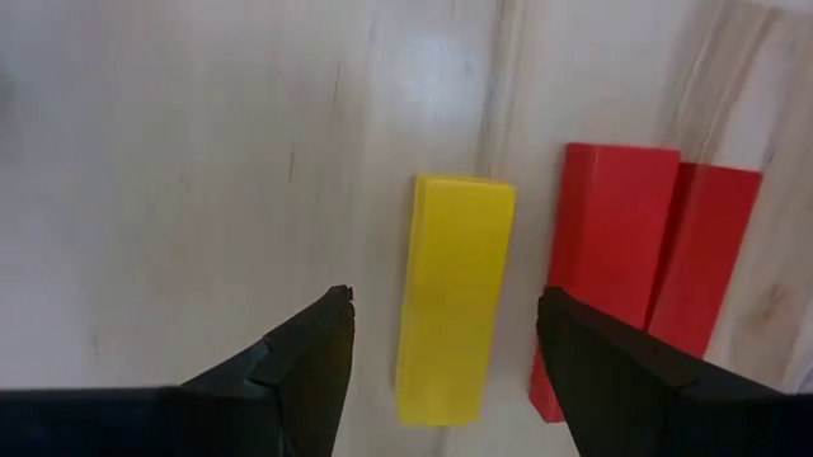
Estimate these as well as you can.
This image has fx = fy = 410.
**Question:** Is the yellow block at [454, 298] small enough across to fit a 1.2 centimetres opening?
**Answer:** No

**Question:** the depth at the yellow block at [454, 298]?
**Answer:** Roughly 0.115 metres.

